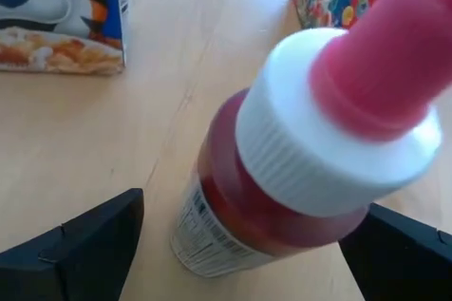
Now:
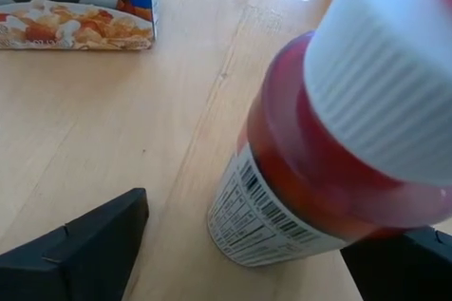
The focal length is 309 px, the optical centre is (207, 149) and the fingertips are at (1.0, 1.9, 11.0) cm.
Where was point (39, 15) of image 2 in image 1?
[12, 41]
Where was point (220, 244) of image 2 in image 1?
[181, 257]
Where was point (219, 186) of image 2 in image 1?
[180, 205]
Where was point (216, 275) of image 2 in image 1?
[178, 285]
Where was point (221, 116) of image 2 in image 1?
[185, 137]
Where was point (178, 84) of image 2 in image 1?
[146, 106]
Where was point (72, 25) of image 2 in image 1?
[45, 51]
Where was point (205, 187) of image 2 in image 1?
[170, 202]
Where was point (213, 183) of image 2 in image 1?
[176, 199]
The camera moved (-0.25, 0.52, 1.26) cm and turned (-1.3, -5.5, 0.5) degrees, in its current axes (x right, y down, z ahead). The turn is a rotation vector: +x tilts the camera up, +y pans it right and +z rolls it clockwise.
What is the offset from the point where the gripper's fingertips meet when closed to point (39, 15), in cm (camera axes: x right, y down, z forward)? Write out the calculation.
Match in image 1: (12, 41)
Lens distortion: small
Corrected for the turn = (12, 41) rotated by (1.3, 5.5, -0.5) degrees = (49, 41)
Shift in y = 41 − 15 = 26 px
Pixels from centre = 41 − 149 = -108 px
Depth = (focal length × move down − pixels from centre × move ahead) ÷ shift = (309 × 0.52 − (-108) × 1.26) ÷ 26 = (160.68 − (-136.08)) ÷ 26 = 296.76 ÷ 26 = 11.4 cm
Right of the camera = (x − centre x) × depth ÷ focal length = (39 − 207) × 11.4 ÷ 309 = -6.2 cm
Down from the camera = (y − centre y) × depth ÷ focal length = (15 − 149) × 11.4 ÷ 309 = -4.9 cm
Offset = (right, down, depth) − fingertips = (-6.2, -4.9, 11.4) − (1.0, 1.9, 11.0) = (-7.2, -6.8, 0.4) cm
Between the fingers? no
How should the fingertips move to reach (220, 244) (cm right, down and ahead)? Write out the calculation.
Match in image 1: (181, 257)
Lens distortion: small
Corrected for the turn = (181, 257) rotated by (1.3, 5.5, -0.5) degrees = (212, 249)
Shift in x = 212 − 220 = -8 px, too small to triangulate
Depth ≈ 10.1 cm
Right of the camera = (x − centre x) × depth ÷ focal length = (220 − 207) × 10.1 ÷ 309 = 0.4 cm
Down from the camera = (y − centre y) × depth ÷ focal length = (244 − 149) × 10.1 ÷ 309 = 3.1 cm
Offset = (right, down, depth) − fingertips = (0.4, 3.1, 10.1) − (1.0, 1.9, 11.0) = (-0.6, 1.2, -0.9) cm
Between the fingers? yes
